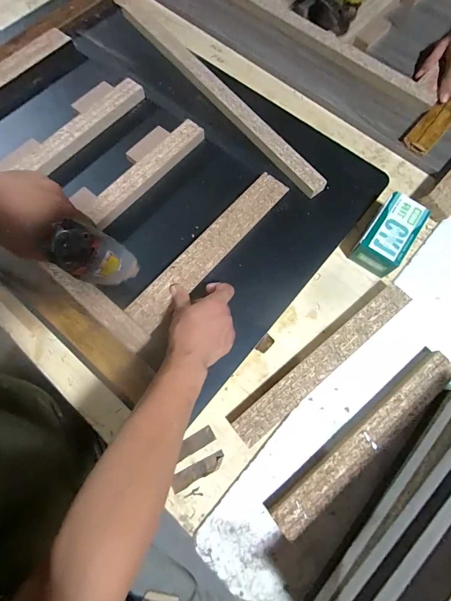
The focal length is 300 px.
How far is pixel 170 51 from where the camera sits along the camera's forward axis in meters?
0.588

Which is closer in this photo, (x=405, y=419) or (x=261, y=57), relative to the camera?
(x=405, y=419)

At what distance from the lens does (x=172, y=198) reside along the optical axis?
49.6 centimetres

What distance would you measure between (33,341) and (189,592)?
1.136m

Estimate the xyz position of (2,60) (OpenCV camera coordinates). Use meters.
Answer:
(-0.416, -0.448, 0.561)

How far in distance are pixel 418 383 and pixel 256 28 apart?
29.63 inches

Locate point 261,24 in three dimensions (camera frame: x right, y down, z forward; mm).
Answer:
(77, -586, 637)

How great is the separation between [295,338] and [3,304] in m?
0.441

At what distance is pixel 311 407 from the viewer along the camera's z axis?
41.2 cm

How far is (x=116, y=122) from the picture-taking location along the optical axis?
0.540 metres

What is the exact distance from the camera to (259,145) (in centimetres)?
51.5

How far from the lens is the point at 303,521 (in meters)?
0.354

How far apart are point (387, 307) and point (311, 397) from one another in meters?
0.170

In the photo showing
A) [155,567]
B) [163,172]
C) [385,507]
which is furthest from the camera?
[155,567]

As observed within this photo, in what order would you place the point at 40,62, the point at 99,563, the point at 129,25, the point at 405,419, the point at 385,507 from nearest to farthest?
the point at 99,563
the point at 385,507
the point at 405,419
the point at 40,62
the point at 129,25

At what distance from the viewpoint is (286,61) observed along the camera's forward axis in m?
0.621

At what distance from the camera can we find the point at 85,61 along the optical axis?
23.09 inches

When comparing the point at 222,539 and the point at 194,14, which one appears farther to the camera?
the point at 194,14

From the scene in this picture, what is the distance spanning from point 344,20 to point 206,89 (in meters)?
0.303

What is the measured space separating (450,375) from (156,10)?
90.3 cm

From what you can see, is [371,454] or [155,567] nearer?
[371,454]

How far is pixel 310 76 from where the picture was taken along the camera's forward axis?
612 millimetres

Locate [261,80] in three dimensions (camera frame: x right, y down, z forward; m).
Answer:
(0.075, -0.450, 0.614)
